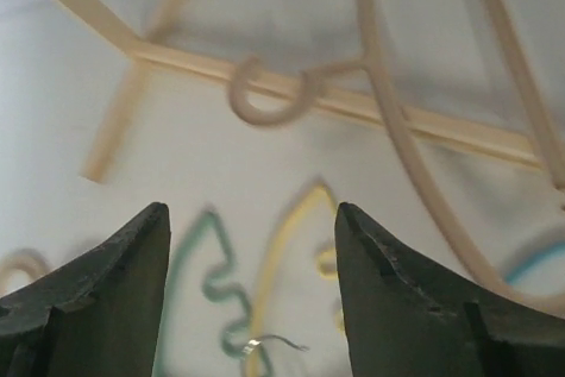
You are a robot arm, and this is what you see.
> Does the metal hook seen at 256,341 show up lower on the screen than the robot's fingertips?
yep
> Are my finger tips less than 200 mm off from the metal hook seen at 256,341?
nope
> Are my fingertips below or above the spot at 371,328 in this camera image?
above
